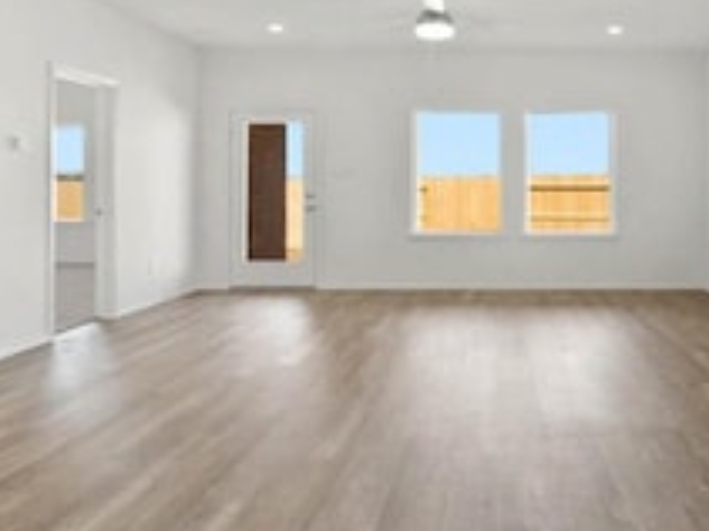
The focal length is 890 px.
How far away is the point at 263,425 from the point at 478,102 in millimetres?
6018

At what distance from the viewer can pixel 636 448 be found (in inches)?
145

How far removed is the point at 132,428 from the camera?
14.5ft

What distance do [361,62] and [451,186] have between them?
1.67m

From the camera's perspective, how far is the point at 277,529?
3023 millimetres

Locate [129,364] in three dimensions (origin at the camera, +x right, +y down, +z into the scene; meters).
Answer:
(-1.33, 0.60, 6.04)

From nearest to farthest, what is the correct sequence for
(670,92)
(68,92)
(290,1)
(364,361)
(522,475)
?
1. (522,475)
2. (364,361)
3. (290,1)
4. (670,92)
5. (68,92)

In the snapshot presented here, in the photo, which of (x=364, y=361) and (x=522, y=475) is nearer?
(x=522, y=475)

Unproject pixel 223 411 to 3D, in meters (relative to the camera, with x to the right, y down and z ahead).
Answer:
(-0.59, 0.71, 4.66)

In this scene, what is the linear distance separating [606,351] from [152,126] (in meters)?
5.01

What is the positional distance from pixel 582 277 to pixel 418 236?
6.08 feet

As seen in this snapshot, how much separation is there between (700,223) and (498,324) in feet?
11.1

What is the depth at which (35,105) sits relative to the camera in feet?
22.1

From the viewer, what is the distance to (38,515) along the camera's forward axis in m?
3.29

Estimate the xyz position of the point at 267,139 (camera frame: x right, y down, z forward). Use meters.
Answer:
(-0.86, -1.41, 10.13)

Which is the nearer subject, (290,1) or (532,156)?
(290,1)

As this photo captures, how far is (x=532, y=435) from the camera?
13.0 ft

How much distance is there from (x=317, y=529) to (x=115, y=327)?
505cm

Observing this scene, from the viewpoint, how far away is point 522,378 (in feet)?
16.9

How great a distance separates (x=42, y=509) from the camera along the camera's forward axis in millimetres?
3357

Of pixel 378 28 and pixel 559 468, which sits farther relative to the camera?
pixel 378 28

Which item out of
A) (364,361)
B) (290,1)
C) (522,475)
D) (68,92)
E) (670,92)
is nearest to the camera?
(522,475)

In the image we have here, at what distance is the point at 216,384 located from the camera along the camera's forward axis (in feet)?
17.4
